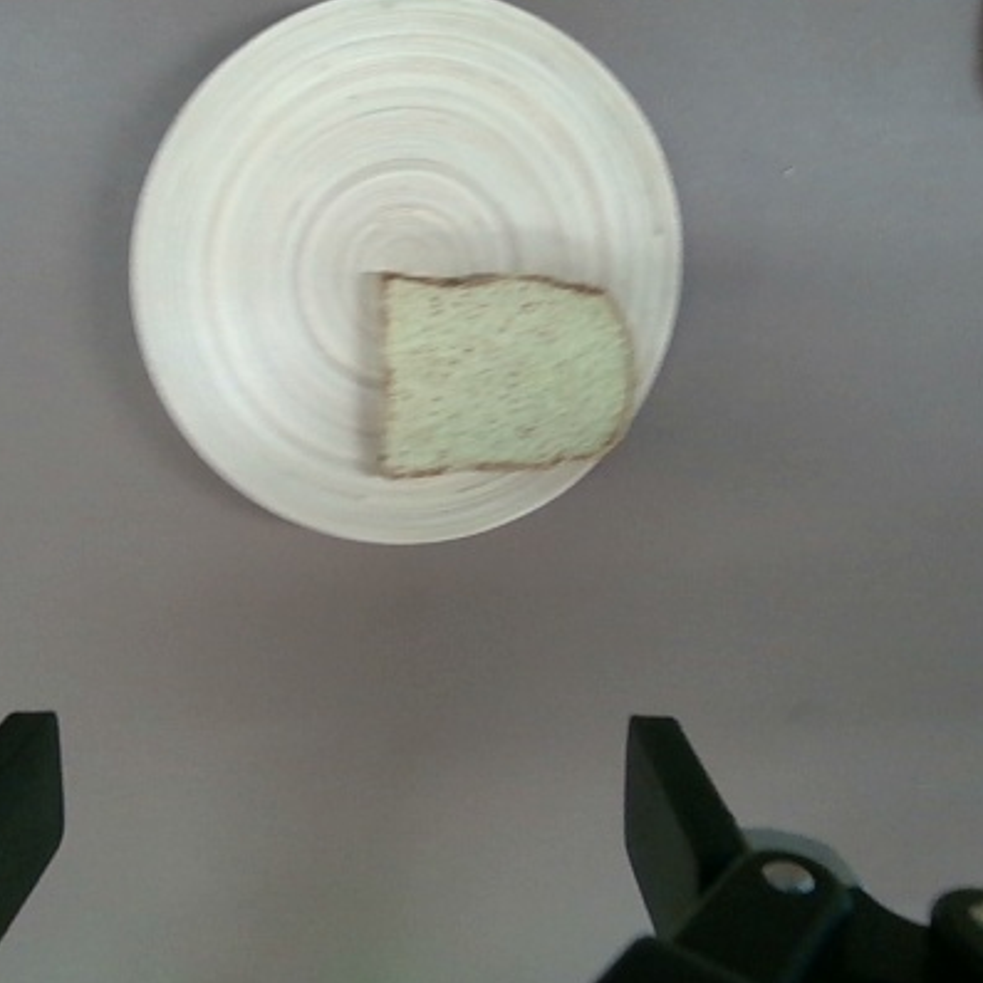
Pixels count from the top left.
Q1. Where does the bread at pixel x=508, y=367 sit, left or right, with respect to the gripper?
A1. right

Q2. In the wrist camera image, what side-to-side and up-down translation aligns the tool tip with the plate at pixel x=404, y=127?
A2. right 1.0 cm, up 18.4 cm

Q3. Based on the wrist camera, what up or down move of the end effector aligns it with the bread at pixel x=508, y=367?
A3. up 5.2 cm

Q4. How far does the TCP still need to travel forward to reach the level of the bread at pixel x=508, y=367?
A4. 38.4 cm

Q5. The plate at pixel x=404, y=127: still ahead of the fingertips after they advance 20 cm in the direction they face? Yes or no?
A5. yes

